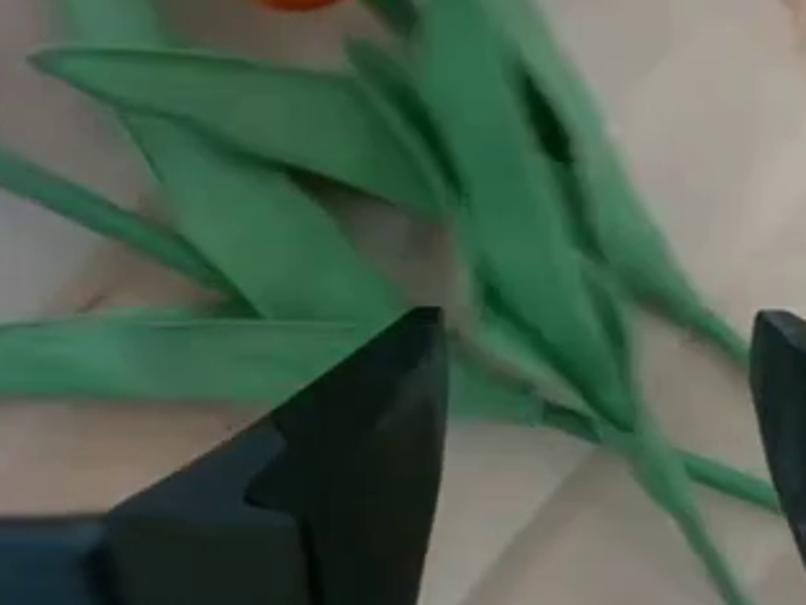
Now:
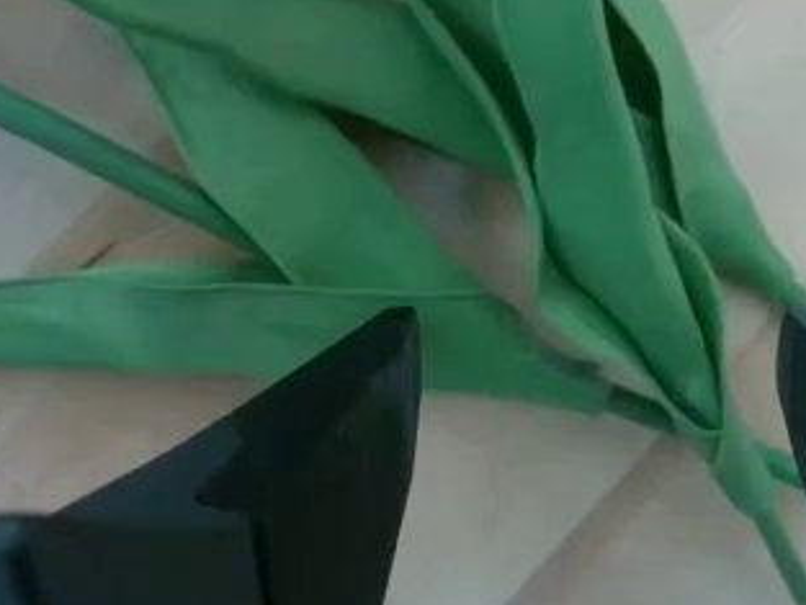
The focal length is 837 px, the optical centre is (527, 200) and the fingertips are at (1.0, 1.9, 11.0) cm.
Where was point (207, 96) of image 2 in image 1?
[191, 163]
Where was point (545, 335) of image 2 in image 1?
[487, 359]
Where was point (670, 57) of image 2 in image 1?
[585, 118]
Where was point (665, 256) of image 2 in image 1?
[579, 287]
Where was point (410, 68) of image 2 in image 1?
[361, 134]
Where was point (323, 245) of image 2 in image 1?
[289, 285]
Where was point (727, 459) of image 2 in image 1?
[648, 465]
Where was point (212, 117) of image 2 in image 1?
[195, 180]
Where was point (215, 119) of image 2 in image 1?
[197, 182]
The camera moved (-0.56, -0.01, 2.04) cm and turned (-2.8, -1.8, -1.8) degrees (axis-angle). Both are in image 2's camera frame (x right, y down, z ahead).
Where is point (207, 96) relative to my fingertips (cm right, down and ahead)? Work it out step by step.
Match in image 1: (191, 163)
Lens distortion: small
Corrected for the turn = (191, 163) rotated by (2.8, 1.8, 1.8) degrees = (222, 113)
Disparity in y = 113 - 96 = 17 px
Pixels from centre = 113 - 200 = -87 px
Depth = (focal length · move down - pixels from centre · move ahead) / disparity = (837 · (-0.01) - (-87) · 2.04) / 17 = (-8.37 - (-177.48)) / 17 = 169.11 / 17 = 9.9 cm
Right of the camera = (x - centre x) · depth / focal length = (207 - 527) · 9.9 / 837 = -3.8 cm
Down from the camera = (y - centre y) · depth / focal length = (96 - 200) · 9.9 / 837 = -1.2 cm
Offset = (right, down, depth) - fingertips = (-3.8, -1.2, 9.9) - (1.0, 1.9, 11.0) = (-4.8, -3.1, -1.1) cm
Between the fingers? no
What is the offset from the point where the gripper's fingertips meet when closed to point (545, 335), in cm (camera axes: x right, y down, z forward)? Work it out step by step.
Match in image 1: (487, 359)
Lens distortion: small
Corrected for the turn = (487, 359) rotated by (2.8, 1.8, 1.8) degrees = (509, 316)
Disparity in x = 509 - 545 = -36 px
Pixels from centre = 509 - 527 = -18 px
Depth = (focal length · move right - pixels from centre · move ahead) / disparity = (837 · (-0.56) - (-18) · 2.04) / (-36) = (-468.72 - (-36.72)) / (-36) = -432 / (-36) = 12.0 cm
Right of the camera = (x - centre x) · depth / focal length = (545 - 527) · 12.0 / 837 = 0.3 cm
Down from the camera = (y - centre y) · depth / focal length = (335 - 200) · 12.0 / 837 = 1.9 cm
Offset = (right, down, depth) - fingertips = (0.3, 1.9, 12.0) - (1.0, 1.9, 11.0) = (-0.7, 0.0, 1.0) cm
Between the fingers? maybe
